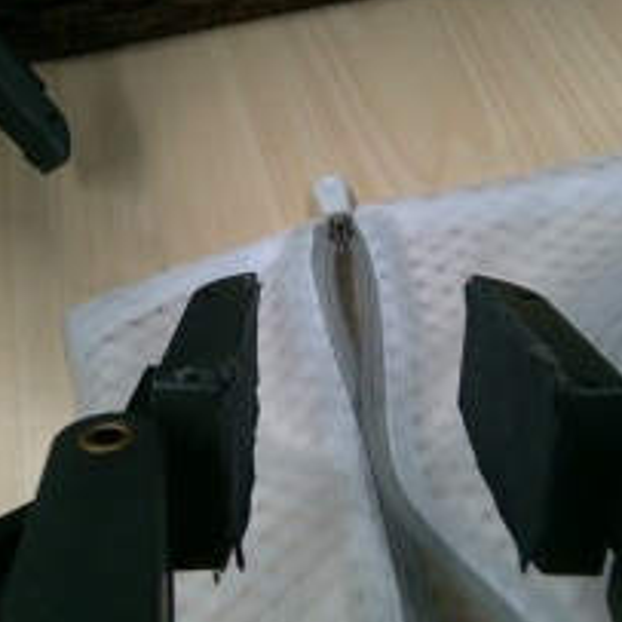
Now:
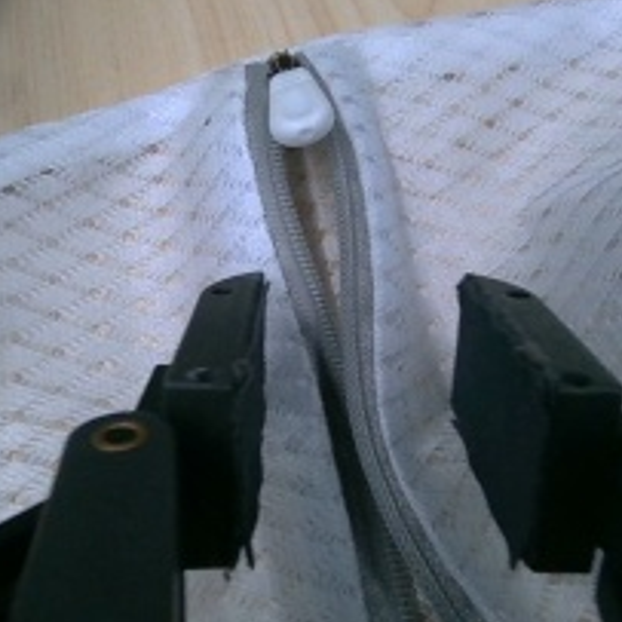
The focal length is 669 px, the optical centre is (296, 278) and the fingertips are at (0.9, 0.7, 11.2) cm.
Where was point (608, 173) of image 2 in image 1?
[568, 301]
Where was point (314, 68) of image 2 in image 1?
[359, 231]
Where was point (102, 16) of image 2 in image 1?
[211, 188]
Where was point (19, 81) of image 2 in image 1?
[157, 236]
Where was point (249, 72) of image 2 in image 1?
[315, 231]
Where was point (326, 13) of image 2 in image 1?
[366, 182]
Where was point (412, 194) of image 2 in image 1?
[431, 314]
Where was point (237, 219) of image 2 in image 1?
[308, 331]
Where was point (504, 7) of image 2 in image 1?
[492, 184]
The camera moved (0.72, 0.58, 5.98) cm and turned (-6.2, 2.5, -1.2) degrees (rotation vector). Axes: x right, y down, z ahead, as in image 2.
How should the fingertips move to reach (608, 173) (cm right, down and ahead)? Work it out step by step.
Same point in image 1: (568, 301)
Lens distortion: small
Without the rotation = (568, 301) rotated by (6.2, -2.5, 1.2) degrees = (535, 234)
Disparity in x = 535 - 608 = -73 px
Pixels from centre = 535 - 296 = 239 px
Depth = (focal length × move right - pixels from centre × move ahead) / disparity = (669 × 0.72 - 239 × 5.98) / (-73) = (481.68 - 1429.22) / (-73) = -947.54 / (-73) = 13.0 cm
Right of the camera = (x - centre x) × depth / focal length = (608 - 296) × 13.0 / 669 = 6.1 cm
Down from the camera = (y - centre y) × depth / focal length = (173 - 278) × 13.0 / 669 = -2.0 cm
From the fingertips = (right, down, depth) - fingertips = (6.1, -2.0, 13.0) - (0.9, 0.7, 11.2) = (5.2, -2.7, 1.8) cm
Is that point where the fingertips would close? no
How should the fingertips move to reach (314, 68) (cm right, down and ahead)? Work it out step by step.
Same point in image 1: (359, 231)
Lens distortion: small
Without the rotation = (359, 231) rotated by (6.2, -2.5, 1.2) degrees = (332, 159)
Disparity in y = 159 - 68 = 91 px
Pixels from centre = 159 - 278 = -119 px
Depth = (focal length × move down - pixels from centre × move ahead) / disparity = (669 × 0.58 - (-119) × 5.98) / 91 = (388.02 - (-711.62)) / 91 = 1099.64 / 91 = 12.1 cm
Right of the camera = (x - centre x) × depth / focal length = (314 - 296) × 12.1 / 669 = 0.3 cm
Down from the camera = (y - centre y) × depth / focal length = (68 - 278) × 12.1 / 669 = -3.8 cm
From the fingertips = (right, down, depth) - fingertips = (0.3, -3.8, 12.1) - (0.9, 0.7, 11.2) = (-0.6, -4.5, 0.9) cm
Is that point where the fingertips would close? no
